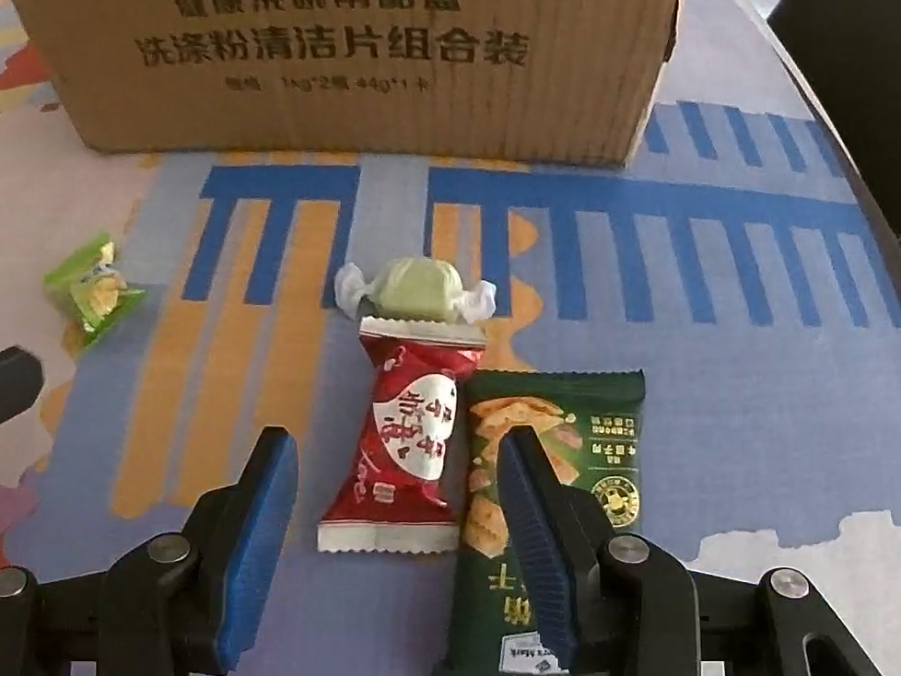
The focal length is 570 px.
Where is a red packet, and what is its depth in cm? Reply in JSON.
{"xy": [391, 507], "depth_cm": 13.0}
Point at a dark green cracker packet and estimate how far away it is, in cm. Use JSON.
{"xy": [585, 416], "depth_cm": 14.5}
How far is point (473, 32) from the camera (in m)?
0.159
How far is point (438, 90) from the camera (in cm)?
18.2
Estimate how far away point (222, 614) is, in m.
0.066
